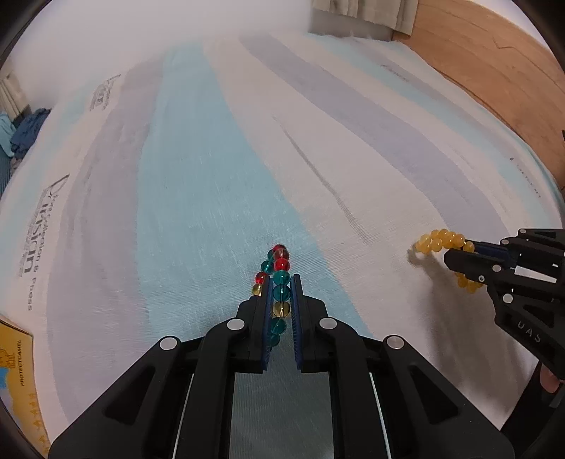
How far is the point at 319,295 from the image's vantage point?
15.0 centimetres

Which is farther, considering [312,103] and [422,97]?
[422,97]

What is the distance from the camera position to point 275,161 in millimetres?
232

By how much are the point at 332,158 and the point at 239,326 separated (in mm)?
218

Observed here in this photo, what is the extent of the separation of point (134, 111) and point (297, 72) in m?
0.403

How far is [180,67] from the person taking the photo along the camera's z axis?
478 mm

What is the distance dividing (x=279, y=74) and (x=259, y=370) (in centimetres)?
56.2

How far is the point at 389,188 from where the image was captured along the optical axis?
0.698 ft

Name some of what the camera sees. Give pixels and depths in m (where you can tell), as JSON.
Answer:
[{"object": "yellow bracelet", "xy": [438, 242]}, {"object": "wooden floor", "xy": [494, 64]}, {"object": "striped cloth", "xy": [212, 177], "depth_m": 0.217}]

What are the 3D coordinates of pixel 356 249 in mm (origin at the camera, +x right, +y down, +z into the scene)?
(62, 14, 171)

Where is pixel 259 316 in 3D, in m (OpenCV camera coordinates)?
(-0.009, 0.034, 0.084)

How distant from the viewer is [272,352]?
0.419 ft

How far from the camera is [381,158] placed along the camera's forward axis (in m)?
0.245

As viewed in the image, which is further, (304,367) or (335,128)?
(335,128)

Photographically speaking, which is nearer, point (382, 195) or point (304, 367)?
point (304, 367)

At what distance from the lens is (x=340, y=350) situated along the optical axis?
0.061 meters

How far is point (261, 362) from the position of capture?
63 millimetres

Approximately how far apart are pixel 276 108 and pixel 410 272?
0.307 m
